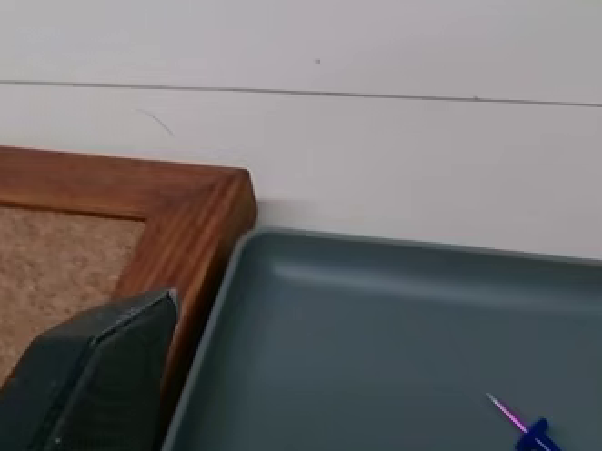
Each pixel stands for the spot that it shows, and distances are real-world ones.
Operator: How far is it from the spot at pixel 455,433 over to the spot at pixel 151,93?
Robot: approximately 14.2 cm
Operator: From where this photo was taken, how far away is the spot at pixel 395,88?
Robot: approximately 22.6 cm
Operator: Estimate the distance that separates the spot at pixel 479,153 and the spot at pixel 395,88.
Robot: approximately 3.8 cm
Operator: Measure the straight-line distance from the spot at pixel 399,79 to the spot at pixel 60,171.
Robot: approximately 10.7 cm
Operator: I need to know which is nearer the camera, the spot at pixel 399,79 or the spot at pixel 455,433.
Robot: the spot at pixel 455,433
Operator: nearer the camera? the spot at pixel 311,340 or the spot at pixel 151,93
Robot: the spot at pixel 311,340
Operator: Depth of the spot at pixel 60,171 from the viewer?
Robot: approximately 18.6 cm
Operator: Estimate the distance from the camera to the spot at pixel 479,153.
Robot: approximately 20.4 cm
